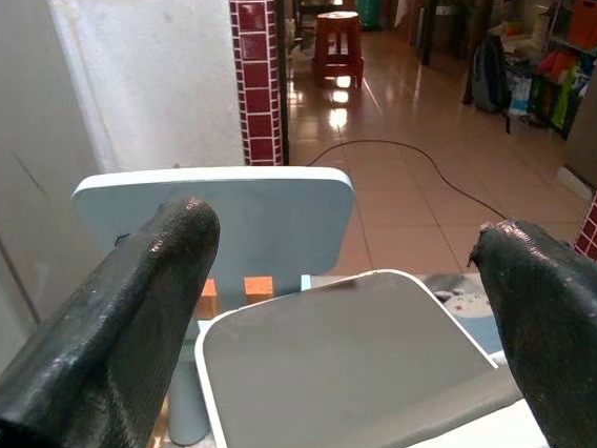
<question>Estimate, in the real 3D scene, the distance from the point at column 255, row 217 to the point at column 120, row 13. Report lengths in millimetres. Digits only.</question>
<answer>503</answer>
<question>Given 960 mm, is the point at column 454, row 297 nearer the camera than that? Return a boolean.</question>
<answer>False</answer>
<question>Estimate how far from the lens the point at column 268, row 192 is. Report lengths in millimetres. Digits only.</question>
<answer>562</answer>
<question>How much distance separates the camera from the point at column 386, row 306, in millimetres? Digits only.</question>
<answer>663</answer>
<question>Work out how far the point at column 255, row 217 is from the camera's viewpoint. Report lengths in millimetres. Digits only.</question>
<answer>588</answer>
